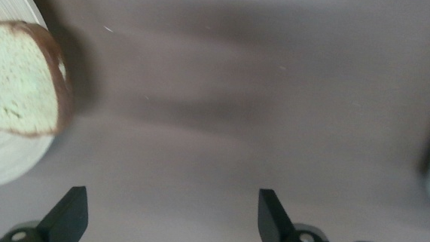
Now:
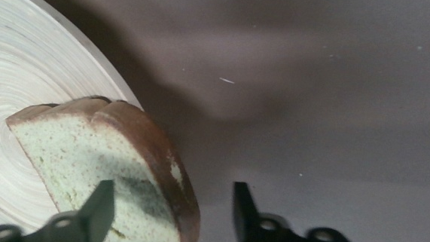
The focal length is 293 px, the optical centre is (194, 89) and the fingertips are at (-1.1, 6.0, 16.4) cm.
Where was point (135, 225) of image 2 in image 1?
[31, 105]
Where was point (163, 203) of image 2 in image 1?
[51, 85]
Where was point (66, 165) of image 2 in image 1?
out of view
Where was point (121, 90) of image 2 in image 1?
[37, 17]
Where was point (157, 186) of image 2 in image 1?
[49, 73]
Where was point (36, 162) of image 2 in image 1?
out of view
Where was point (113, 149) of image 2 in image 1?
[25, 49]
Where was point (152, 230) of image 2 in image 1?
[42, 106]
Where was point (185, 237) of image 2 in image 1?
[61, 107]
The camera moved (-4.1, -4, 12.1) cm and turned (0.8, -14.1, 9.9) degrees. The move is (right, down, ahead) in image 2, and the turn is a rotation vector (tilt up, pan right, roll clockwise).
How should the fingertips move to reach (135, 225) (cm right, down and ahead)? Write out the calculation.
In image 1: (31, 105)
Lens distortion: small
Corrected for the turn = (31, 105) rotated by (-0.8, 14.1, -9.9) degrees = (120, 127)
Shift in y = 127 − 225 = -98 px
Pixels from centre = 127 − 89 = 38 px
Depth = (focal length × move down − pixels from centre × move ahead) ÷ shift = (293 × (-4) − 38 × 12.1) ÷ (-98) = (-1172 − 459.8) ÷ (-98) = -1631.8 ÷ (-98) = 16.7 cm
Right of the camera = (x − centre x) × depth ÷ focal length = (135 − 194) × 16.7 ÷ 293 = -3.4 cm
Down from the camera = (y − centre y) × depth ÷ focal length = (225 − 89) × 16.7 ÷ 293 = 7.8 cm
Offset = (right, down, depth) − fingertips = (-3.4, 7.8, 16.7) − (-1.1, 6.0, 16.4) = (-2.3, 1.8, 0.3) cm
Would closing now pinch that exact spot? no
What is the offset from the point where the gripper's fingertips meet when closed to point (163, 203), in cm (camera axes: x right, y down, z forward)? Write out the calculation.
In image 1: (51, 85)
Lens distortion: small
Corrected for the turn = (51, 85) rotated by (-0.8, 14.1, -9.9) degrees = (133, 106)
Shift in y = 106 − 203 = -97 px
Pixels from centre = 106 − 89 = 17 px
Depth = (focal length × move down − pixels from centre × move ahead) ÷ shift = (293 × (-4) − 17 × 12.1) ÷ (-97) = (-1172 − 205.7) ÷ (-97) = -1377.7 ÷ (-97) = 14.2 cm
Right of the camera = (x − centre x) × depth ÷ focal length = (163 − 194) × 14.2 ÷ 293 = -1.5 cm
Down from the camera = (y − centre y) × depth ÷ focal length = (203 − 89) × 14.2 ÷ 293 = 5.5 cm
Offset = (right, down, depth) − fingertips = (-1.5, 5.5, 14.2) − (-1.1, 6.0, 16.4) = (-0.4, -0.5, -2.2) cm
Would closing now pinch that exact spot? yes
